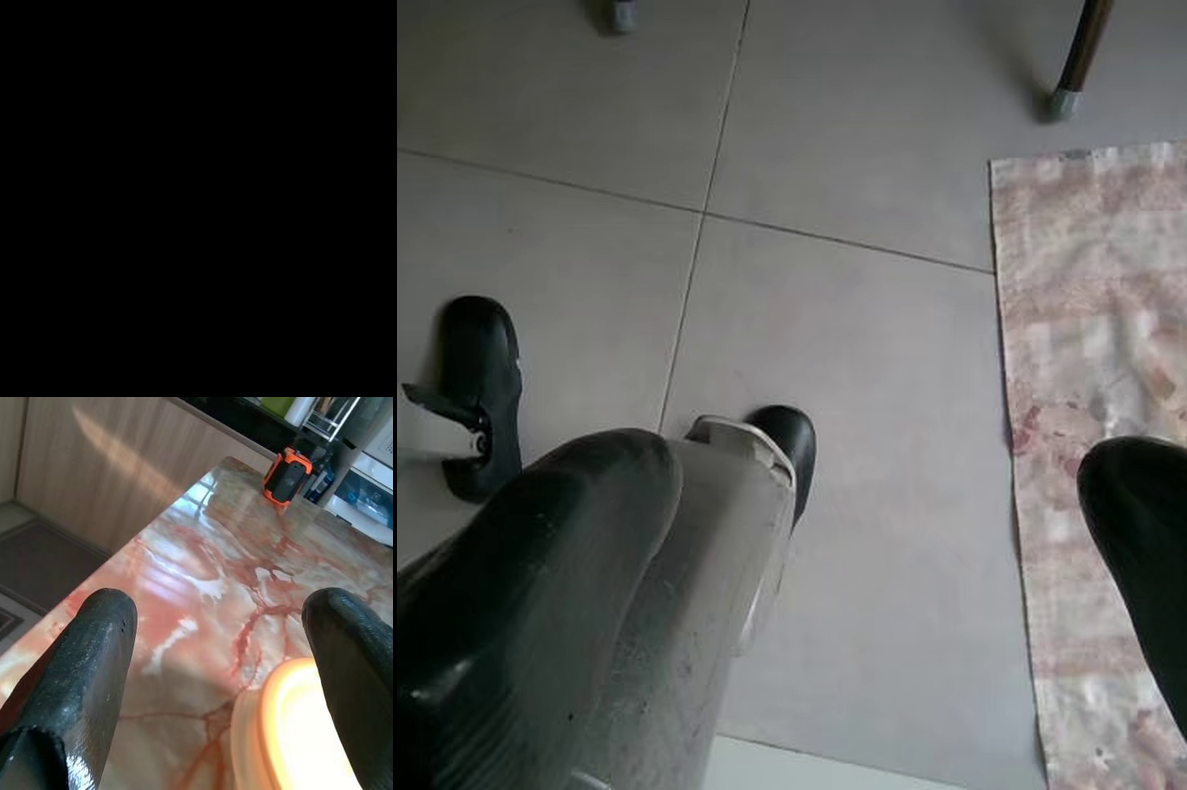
The surface at (493, 532) and the patterned mat seen at (1168, 413) sit about 0.68 m from each other.
The patterned mat seen at (1168, 413) appears at a camera distance of 0.62 m.
The estimated depth of the surface at (1062, 475) from the camera is 0.63 m.
Relative to the camera, the surface at (447, 467) is deeper than the surface at (493, 532) by 0.57 m.
The z-distance from the camera to the surface at (711, 229) is 0.65 m.
Relative to the camera, the surface at (1077, 689) sits at a depth of 0.63 m.
The photo places the surface at (609, 419) at a depth of 0.66 m.
The surface at (677, 135) lies at roughly 0.65 m from the camera.
